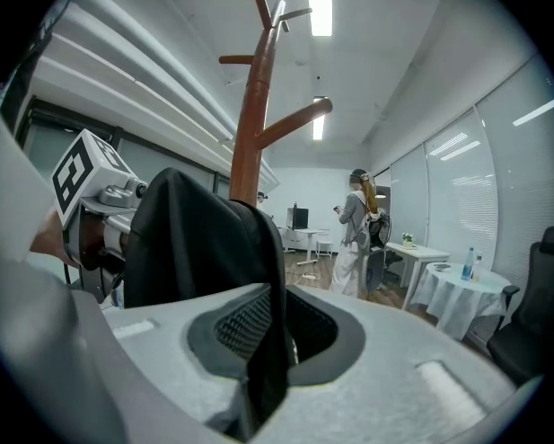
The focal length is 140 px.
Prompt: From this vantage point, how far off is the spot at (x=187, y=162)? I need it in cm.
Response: 172 centimeters

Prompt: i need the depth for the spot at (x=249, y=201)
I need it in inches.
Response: 6 inches

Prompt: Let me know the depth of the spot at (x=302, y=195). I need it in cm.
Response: 395 centimeters

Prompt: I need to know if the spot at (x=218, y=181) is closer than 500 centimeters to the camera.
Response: yes

